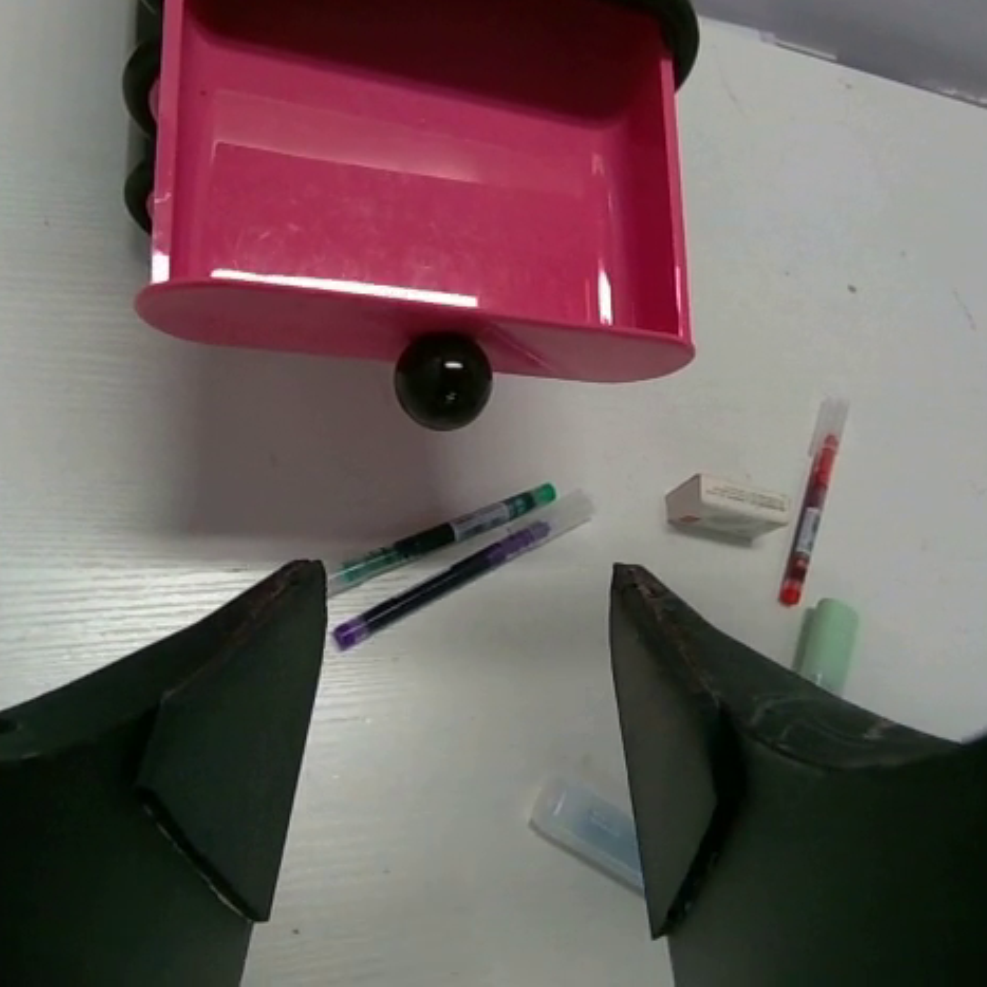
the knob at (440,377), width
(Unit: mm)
30 millimeters

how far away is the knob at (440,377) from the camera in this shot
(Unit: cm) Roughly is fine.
25 centimeters

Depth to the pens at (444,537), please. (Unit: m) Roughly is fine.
0.37 meters

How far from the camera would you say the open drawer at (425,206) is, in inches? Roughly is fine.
11 inches

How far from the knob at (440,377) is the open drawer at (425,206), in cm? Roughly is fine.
8 centimeters

